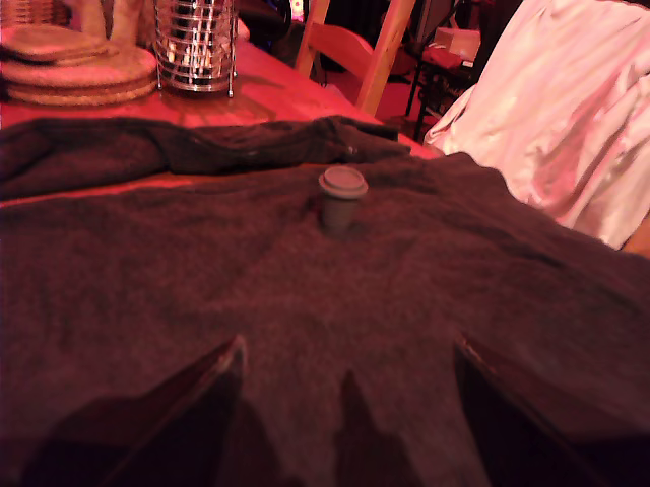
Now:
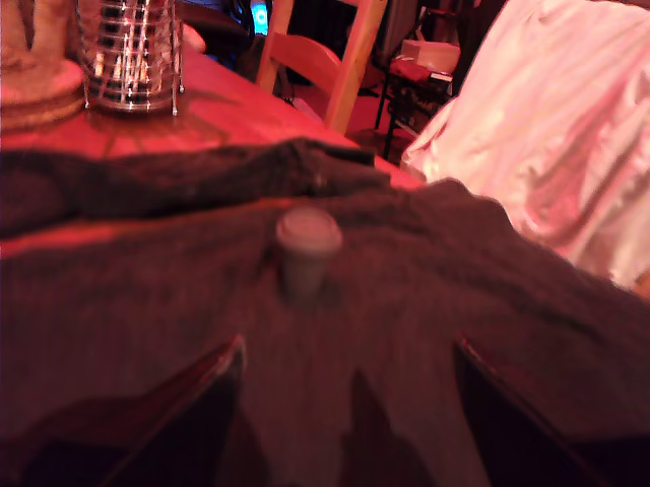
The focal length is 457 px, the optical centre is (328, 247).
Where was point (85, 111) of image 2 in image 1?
[157, 91]
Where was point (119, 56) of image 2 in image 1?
[188, 46]
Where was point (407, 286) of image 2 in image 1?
[417, 229]
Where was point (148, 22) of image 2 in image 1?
[213, 18]
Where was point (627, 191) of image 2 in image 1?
[614, 166]
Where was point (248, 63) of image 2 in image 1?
[283, 49]
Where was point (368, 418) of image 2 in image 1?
[381, 304]
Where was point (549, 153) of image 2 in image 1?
[554, 135]
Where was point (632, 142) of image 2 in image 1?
[621, 125]
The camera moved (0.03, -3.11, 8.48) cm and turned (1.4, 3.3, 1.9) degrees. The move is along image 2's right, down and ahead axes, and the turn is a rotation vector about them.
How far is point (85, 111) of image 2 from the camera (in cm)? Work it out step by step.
Same point in image 1: (157, 91)
Lens distortion: small
With the camera's turn undone = (157, 91) rotated by (-1.4, -3.3, -1.9) degrees = (123, 106)
Shift in x = 123 − 85 = 38 px
Pixels from centre = 123 − 328 = -205 px
Depth = (focal length × move right − pixels from centre × move ahead) / shift = (457 × 0.03 − (-205) × 8.48) / 38 = (13.71 − (-1738.4)) / 38 = 1752.11 / 38 = 46.1 cm
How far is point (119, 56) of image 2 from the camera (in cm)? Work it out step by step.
Same point in image 1: (188, 46)
Lens distortion: small
With the camera's turn undone = (188, 46) rotated by (-1.4, -3.3, -1.9) degrees = (154, 61)
Shift in x = 154 − 119 = 35 px
Pixels from centre = 154 − 328 = -174 px
Depth = (focal length × move right − pixels from centre × move ahead) / shift = (457 × 0.03 − (-174) × 8.48) / 35 = (13.71 − (-1475.52)) / 35 = 1489.23 / 35 = 42.5 cm
